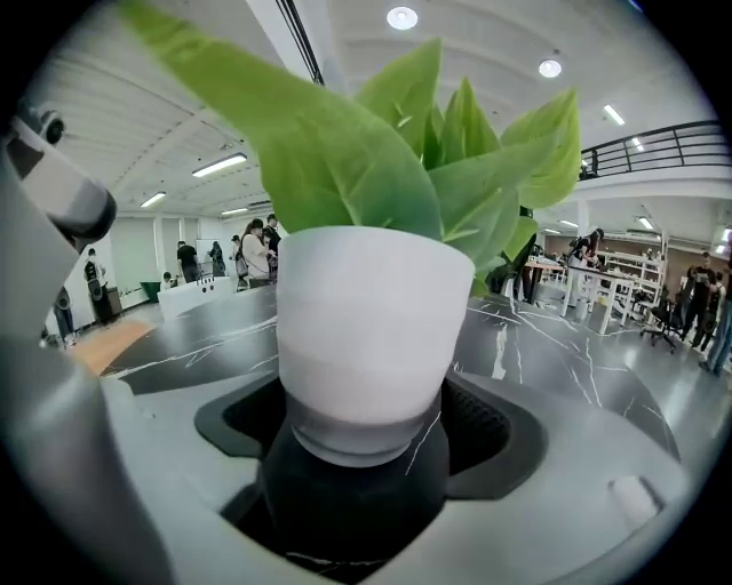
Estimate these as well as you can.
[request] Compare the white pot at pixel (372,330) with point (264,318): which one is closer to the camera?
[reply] The white pot at pixel (372,330)
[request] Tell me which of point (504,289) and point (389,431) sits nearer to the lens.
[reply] Point (389,431)
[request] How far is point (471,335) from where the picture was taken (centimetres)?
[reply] ~22.1 cm
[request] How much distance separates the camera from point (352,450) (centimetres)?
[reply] ~6.9 cm
